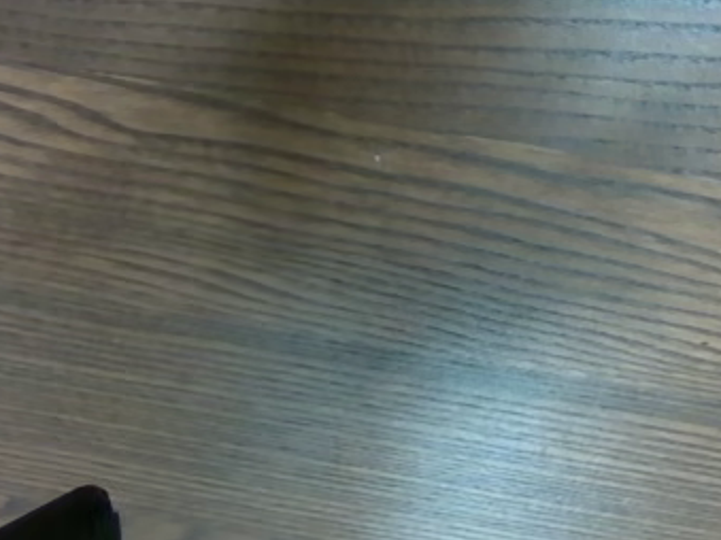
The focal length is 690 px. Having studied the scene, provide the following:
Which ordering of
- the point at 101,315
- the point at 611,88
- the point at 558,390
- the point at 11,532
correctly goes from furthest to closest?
the point at 101,315 → the point at 558,390 → the point at 611,88 → the point at 11,532

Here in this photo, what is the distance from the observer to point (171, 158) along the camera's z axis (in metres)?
0.21

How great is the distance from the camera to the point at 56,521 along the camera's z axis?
8.8 cm

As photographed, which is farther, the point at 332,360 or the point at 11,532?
the point at 332,360

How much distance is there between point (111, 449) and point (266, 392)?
0.07m

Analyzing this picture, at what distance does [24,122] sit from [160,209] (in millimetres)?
45

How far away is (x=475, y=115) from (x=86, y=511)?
0.460 feet

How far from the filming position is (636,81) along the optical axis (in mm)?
180

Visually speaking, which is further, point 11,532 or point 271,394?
point 271,394

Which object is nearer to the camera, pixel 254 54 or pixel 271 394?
pixel 254 54

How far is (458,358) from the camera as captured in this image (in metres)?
0.22

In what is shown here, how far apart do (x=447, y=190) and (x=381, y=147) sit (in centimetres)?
2.3

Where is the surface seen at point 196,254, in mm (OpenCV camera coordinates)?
(-50, -5, 226)

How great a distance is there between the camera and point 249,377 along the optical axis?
0.789 ft

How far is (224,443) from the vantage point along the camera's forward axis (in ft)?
0.83

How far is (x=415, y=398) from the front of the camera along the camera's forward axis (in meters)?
0.23

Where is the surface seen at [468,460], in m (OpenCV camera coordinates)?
(0.038, 0.067, 0.238)

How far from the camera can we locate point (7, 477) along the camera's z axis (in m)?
0.28

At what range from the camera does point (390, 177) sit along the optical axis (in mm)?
204

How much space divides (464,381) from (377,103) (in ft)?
0.31

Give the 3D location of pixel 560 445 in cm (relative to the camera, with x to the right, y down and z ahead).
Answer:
(6.9, 6.0, 22.9)

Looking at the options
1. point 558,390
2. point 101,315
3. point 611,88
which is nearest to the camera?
point 611,88

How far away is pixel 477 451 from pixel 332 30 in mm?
144
